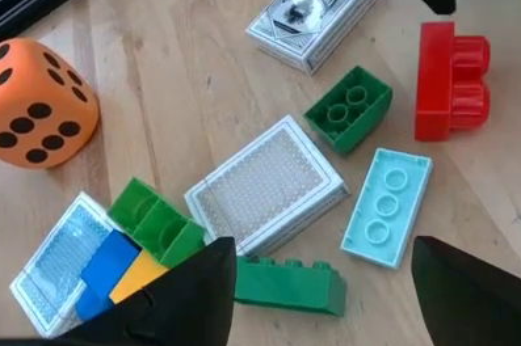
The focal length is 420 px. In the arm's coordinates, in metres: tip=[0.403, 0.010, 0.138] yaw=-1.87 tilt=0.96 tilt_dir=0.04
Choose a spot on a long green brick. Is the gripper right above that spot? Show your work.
Long green brick: pixel (297, 287)
Spot straight below the gripper: (415, 334)
Error right in the image ≈ -0.049 m
Error up in the image ≈ 0.022 m
Image right, in the arm's axes = (cos(yaw), sin(yaw)) = (cos(-1.87), sin(-1.87)) = (-0.295, -0.956)
Image up, in the arm's axes = (-sin(yaw), cos(yaw)) = (0.956, -0.295)
Move = error right × image right + error up × image up = -0.049 × (-0.295, -0.956) + 0.022 × (0.956, -0.295) = (0.035, 0.040) m
New position = tip + move = (0.403, 0.010) + (0.035, 0.040) = (0.438, 0.050) m
Length of the move = √(0.035² + 0.040²) = 0.053 m
Lined up (within 0.02 m)? 0.053 ≥ 0.02, so no
